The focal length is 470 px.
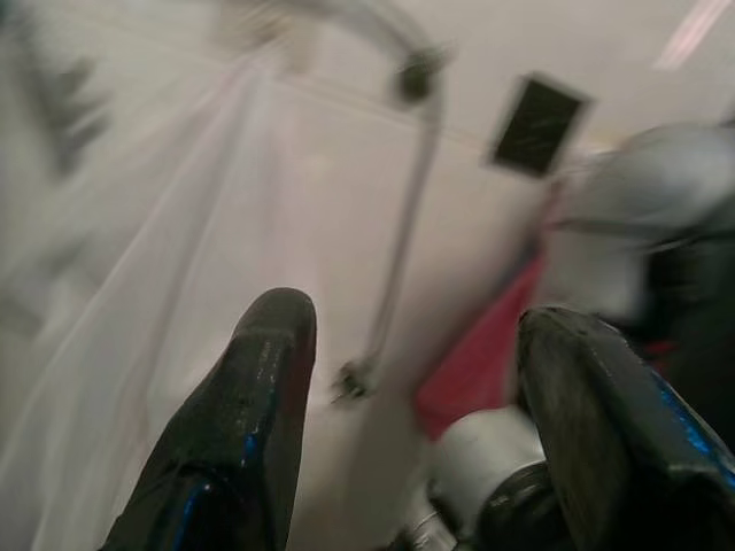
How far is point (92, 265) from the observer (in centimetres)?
32.9

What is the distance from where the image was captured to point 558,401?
80 millimetres

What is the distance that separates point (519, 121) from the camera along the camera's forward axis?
523mm

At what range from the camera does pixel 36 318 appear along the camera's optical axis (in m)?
0.329

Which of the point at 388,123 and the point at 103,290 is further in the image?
the point at 388,123

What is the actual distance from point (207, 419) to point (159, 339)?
0.314m

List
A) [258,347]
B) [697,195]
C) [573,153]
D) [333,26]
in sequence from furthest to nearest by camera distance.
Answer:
[573,153] → [333,26] → [697,195] → [258,347]

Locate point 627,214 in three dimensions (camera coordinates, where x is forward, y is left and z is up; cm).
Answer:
(29.2, -16.0, 3.8)

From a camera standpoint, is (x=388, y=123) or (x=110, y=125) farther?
(x=388, y=123)

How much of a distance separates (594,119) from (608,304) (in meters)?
0.351

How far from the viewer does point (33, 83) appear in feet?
1.026

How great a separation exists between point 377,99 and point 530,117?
194mm

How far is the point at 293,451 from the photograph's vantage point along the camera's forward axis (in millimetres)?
76

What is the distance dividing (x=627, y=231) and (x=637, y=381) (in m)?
0.261

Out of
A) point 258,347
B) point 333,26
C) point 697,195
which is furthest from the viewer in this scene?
point 333,26

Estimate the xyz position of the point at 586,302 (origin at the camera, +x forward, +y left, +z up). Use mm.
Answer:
(311, -143, -18)

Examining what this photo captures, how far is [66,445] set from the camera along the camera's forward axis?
353 millimetres

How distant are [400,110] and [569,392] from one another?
1.383ft

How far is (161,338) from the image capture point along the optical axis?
34.3cm

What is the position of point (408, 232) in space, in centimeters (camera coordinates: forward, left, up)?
(52.5, -4.0, 4.8)

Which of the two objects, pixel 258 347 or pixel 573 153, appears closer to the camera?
pixel 258 347

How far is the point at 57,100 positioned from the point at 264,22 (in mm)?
160

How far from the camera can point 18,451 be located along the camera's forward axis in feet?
1.185
